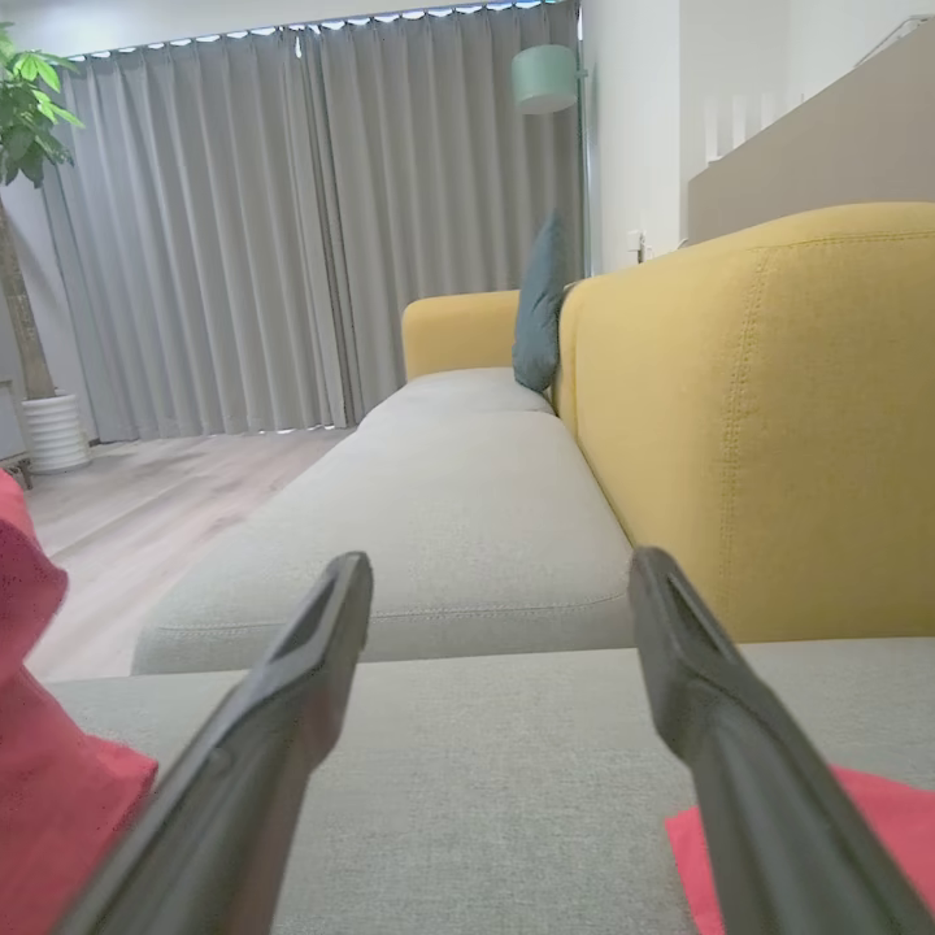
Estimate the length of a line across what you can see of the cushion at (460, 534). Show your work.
Physical span: about 51.3 cm
Endpoints: (209, 548), (618, 526)
Span in the image = sqrt((618 - 209)^2 + (548 - 526)^2) = 410 px
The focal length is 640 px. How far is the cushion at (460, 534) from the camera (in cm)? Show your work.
Distance = focal length * physical span / span in the image = 640 * 51.3 / 410 = 80.1 cm
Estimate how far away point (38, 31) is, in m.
3.219
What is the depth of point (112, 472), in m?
3.075
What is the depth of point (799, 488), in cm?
52.1
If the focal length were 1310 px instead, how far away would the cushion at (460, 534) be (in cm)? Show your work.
Distance = focal length * physical span / span in the image = 1310 * 51.3 / 410 = 163.9 cm
